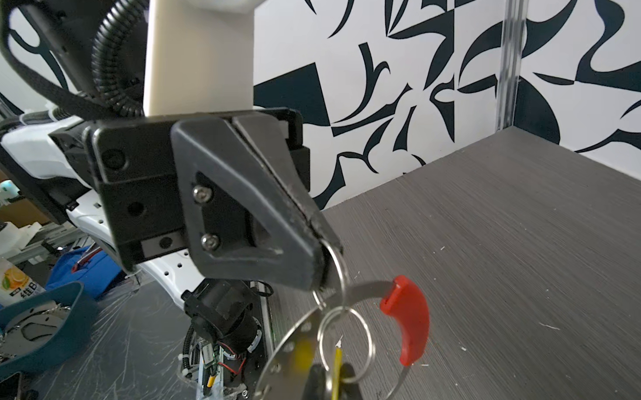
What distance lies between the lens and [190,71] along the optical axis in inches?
5.18

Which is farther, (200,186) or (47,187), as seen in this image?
(47,187)

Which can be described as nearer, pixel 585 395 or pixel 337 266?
pixel 337 266

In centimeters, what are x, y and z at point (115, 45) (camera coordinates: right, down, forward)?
(-10.1, -7.2, 15.3)

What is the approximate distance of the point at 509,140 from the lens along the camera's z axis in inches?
28.44

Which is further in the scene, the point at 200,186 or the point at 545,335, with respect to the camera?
the point at 545,335

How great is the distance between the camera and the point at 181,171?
0.402ft

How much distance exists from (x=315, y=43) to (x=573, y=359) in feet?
2.089

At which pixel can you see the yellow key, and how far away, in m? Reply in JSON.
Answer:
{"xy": [338, 360], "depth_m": 0.091}

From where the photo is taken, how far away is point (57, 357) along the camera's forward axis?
56.4cm

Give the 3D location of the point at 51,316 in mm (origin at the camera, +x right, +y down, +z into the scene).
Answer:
(-569, 232, 632)

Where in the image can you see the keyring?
(279, 363)

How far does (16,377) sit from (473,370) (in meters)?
0.778

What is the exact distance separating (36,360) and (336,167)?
700 mm

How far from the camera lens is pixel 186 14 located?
0.120 meters

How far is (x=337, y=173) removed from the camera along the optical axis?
0.769 metres

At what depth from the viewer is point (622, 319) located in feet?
1.180

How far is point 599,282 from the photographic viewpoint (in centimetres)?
40.2

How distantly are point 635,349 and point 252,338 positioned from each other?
50.6 cm
